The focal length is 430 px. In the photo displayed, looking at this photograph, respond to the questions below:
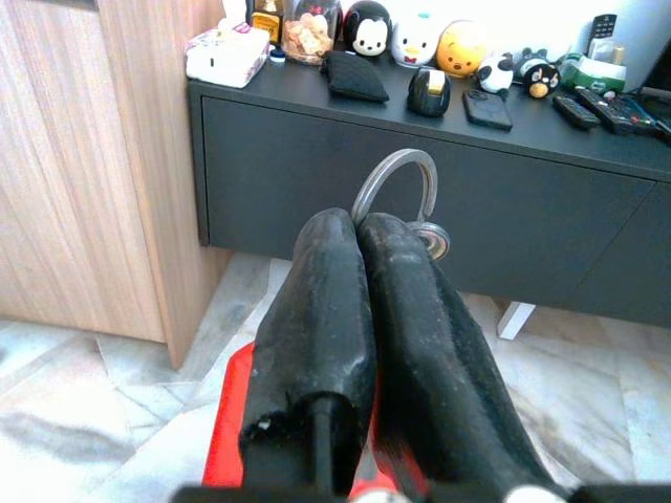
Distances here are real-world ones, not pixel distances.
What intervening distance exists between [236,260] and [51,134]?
22.67 inches

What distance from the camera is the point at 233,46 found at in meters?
0.56

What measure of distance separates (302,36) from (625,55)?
0.68 meters

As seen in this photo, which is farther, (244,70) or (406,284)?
(244,70)

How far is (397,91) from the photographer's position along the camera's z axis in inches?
27.44

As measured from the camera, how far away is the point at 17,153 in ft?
1.69

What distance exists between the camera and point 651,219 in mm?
669

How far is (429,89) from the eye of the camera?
61.8 centimetres

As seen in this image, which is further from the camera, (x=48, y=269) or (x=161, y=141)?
(x=48, y=269)

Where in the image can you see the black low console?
(444, 199)

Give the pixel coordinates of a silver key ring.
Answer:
(401, 175)

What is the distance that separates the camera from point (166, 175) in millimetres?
578

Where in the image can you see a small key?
(431, 239)

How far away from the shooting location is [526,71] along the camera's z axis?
83.1 centimetres

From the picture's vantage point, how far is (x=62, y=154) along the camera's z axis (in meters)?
0.51

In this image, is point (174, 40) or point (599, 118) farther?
point (599, 118)

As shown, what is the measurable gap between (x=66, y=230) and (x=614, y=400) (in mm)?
1103

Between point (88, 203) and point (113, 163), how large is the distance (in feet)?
0.28

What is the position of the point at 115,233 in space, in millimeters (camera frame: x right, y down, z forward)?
(-306, -14, 582)

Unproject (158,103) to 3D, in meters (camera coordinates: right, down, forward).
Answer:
(-0.221, -0.176, 0.523)
